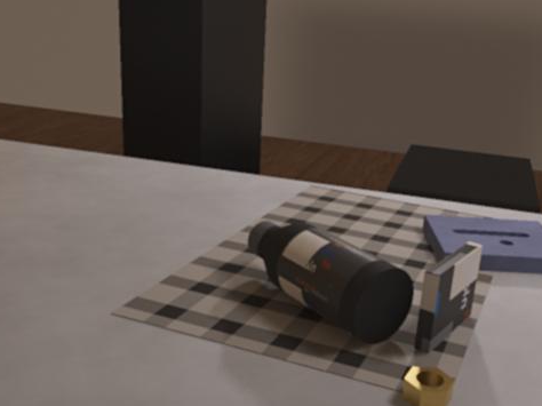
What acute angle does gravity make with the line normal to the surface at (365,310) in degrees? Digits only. 90
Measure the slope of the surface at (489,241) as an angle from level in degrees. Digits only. 3
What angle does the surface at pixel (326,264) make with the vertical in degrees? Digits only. 45
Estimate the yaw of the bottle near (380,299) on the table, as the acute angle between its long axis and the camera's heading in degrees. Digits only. 36
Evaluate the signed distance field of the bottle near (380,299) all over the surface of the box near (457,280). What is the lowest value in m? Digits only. 0.013
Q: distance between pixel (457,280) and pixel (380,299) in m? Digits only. 0.058
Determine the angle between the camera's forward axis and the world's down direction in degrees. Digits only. 72
